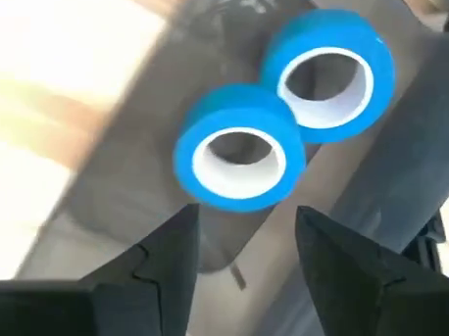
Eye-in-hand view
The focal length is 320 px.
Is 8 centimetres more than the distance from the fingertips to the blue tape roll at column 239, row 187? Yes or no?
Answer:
Yes.
